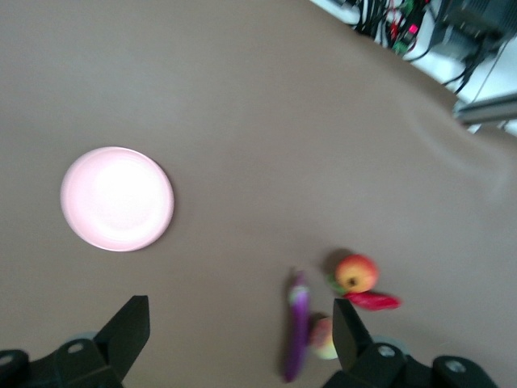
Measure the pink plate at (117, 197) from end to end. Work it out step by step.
Physical span ≈ 20.4 cm
Edges: (60, 199), (173, 199)
Apparent span = 173 - 60 = 113 px
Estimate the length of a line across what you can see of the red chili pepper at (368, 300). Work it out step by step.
Physical span ≈ 12.4 cm
Edges: (343, 295), (399, 306)
Apparent span = √((399 - 343)² + (306 - 295)²) = 57 px
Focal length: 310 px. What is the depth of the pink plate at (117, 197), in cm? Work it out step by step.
Distance from the camera = focal length × physical span / apparent span = 310 × 20.4 / 113 = 56.0 cm
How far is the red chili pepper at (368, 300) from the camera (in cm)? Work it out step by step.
Distance from the camera = focal length × physical span / apparent span = 310 × 12.4 / 57 = 67.4 cm
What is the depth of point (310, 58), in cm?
61.8
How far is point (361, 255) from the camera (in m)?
0.637
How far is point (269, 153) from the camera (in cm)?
63.3
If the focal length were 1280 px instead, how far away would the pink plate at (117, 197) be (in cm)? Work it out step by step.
Distance from the camera = focal length × physical span / apparent span = 1280 × 20.4 / 113 = 231.1 cm
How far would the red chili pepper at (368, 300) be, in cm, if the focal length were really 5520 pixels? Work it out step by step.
Distance from the camera = focal length × physical span / apparent span = 5520 × 12.4 / 57 = 1200.8 cm
